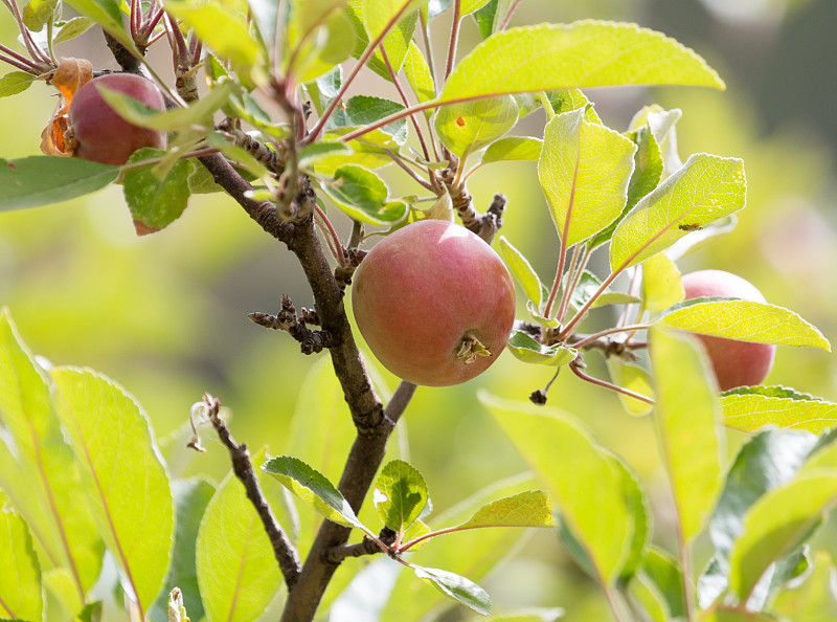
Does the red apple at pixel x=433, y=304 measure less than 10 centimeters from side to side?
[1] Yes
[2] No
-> [1]
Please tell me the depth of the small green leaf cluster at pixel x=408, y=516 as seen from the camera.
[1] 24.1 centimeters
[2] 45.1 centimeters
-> [2]
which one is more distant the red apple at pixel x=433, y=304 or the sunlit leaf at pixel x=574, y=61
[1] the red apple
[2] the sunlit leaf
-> [1]
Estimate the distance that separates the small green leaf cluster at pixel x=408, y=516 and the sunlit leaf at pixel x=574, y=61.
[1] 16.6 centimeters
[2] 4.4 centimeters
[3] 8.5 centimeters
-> [1]
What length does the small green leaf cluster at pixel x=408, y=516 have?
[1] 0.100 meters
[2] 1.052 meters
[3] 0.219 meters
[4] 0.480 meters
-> [1]
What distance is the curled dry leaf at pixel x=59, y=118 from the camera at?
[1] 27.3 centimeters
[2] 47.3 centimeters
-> [2]
